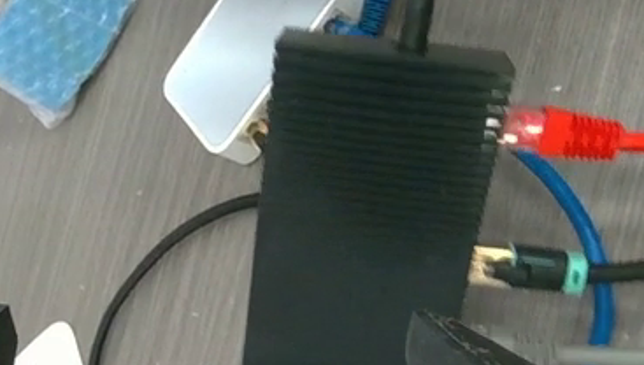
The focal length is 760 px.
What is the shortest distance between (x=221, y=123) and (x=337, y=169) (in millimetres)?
163

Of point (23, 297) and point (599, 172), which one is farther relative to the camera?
point (23, 297)

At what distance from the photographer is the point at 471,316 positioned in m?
0.299

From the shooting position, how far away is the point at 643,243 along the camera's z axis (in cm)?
27.1

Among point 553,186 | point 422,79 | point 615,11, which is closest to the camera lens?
point 422,79

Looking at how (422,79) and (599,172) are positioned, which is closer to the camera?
(422,79)

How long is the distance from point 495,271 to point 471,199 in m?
0.033

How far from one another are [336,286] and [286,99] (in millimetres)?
58

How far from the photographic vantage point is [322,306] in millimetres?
229

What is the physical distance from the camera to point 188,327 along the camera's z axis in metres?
0.382

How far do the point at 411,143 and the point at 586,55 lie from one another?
0.120 m

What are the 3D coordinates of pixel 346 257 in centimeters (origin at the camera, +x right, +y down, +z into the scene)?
(0.7, 2.2, 22.4)

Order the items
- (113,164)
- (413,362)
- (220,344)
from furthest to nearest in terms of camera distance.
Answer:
(113,164)
(220,344)
(413,362)

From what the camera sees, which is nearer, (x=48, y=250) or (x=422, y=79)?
(x=422, y=79)

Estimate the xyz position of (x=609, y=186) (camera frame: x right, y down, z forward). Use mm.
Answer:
(100, 2, 282)

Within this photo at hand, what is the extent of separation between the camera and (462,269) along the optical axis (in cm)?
22.1

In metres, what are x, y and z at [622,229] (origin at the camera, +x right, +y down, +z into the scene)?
(0.102, 0.017, 0.277)

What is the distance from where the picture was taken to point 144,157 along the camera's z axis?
435 millimetres

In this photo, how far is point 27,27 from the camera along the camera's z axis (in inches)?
17.36

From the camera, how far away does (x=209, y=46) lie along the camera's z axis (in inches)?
15.35

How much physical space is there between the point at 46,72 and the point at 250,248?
0.192 metres

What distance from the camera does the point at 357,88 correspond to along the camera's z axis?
8.29 inches

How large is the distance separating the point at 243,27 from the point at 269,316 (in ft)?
0.622
